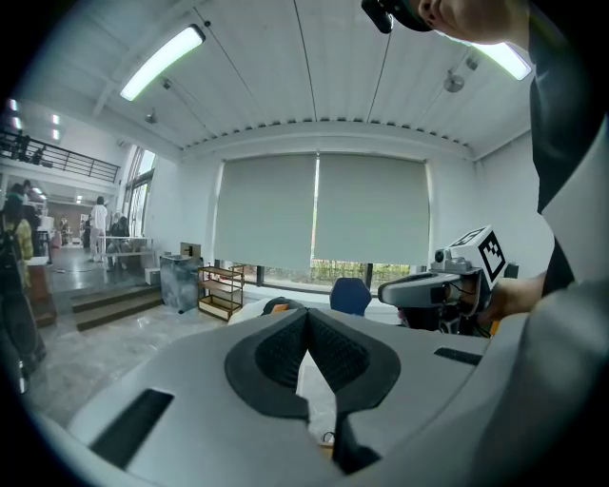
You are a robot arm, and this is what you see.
1. Could you check which is nearer to the camera, the point at (311, 301) or the point at (246, 159)?
The point at (311, 301).
2. Give me the range from the camera to the point at (326, 277).
2.23 m.
3. In terms of depth, which comes first from the camera: the point at (195, 198) or the point at (418, 298)?
The point at (418, 298).
4. Next, the distance between the point at (195, 198) and the point at (301, 190).
2.01 m.
5. I'm checking: the point at (316, 215) further than 1 m from the camera? Return a boolean.
True
6. the depth at the point at (301, 190)?
2.17 m.
